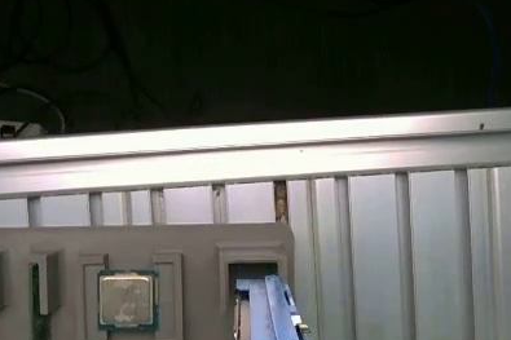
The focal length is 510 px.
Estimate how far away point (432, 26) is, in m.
1.16
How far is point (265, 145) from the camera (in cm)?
33.2
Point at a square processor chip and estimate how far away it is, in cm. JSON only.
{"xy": [128, 294], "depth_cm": 31.2}
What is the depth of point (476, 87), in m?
1.17
